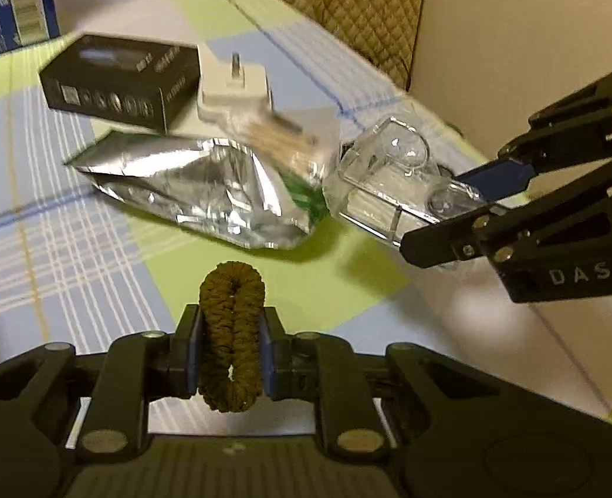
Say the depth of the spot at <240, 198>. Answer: The spot at <240, 198> appears at a camera distance of 27.4 centimetres.
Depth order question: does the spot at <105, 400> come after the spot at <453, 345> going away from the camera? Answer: No
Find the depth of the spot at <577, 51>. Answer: The photo places the spot at <577, 51> at a depth of 61.4 centimetres.
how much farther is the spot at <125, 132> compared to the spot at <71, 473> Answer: Along the optical axis, the spot at <125, 132> is offset behind the spot at <71, 473> by 25.8 centimetres.
